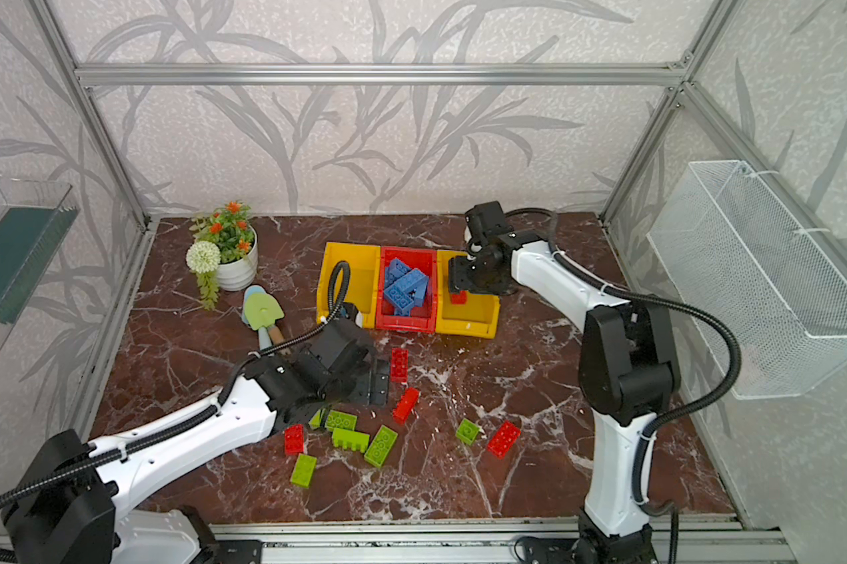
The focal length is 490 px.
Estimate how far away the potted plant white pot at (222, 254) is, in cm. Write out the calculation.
Edges: (188, 266), (257, 242)
Actual size: about 14.9 cm
Size in pixels = sqrt((257 - 188)^2 + (266 - 242)^2) = 73 px
Depth = focal length * actual size / size in pixels = 490 * 14.9 / 73 = 100.0 cm
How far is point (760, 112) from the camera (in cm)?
82.2
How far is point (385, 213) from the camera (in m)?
1.265
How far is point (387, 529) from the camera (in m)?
0.805
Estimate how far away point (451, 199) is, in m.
1.245
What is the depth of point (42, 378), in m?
0.900
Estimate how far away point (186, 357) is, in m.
0.990
